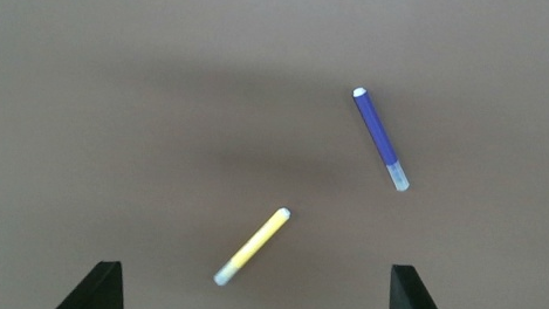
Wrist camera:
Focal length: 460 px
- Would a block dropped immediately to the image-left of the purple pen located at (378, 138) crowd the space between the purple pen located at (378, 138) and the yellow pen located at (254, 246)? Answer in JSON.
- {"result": "yes"}
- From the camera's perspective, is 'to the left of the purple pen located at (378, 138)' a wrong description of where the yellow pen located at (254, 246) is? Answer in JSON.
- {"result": "no"}
